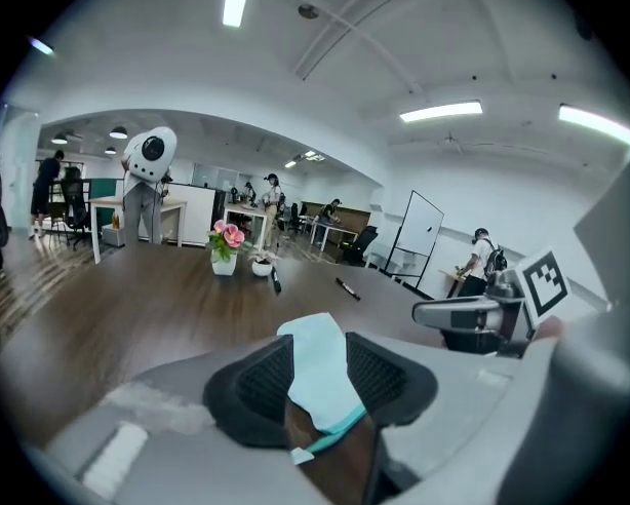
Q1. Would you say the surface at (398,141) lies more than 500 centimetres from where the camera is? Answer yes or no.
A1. No

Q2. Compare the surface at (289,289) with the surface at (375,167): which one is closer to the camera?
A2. The surface at (289,289)

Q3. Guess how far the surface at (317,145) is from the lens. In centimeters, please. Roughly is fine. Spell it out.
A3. Two hundred forty-one centimetres

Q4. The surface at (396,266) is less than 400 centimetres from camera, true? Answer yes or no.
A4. Yes

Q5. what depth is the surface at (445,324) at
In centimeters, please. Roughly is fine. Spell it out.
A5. Thirteen centimetres

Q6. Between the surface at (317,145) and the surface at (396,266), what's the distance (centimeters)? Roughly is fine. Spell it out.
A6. Two hundred fifty-nine centimetres

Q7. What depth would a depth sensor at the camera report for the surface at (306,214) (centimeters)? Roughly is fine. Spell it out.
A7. Five hundred forty centimetres

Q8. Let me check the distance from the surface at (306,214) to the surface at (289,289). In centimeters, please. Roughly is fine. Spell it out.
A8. Five hundred nineteen centimetres

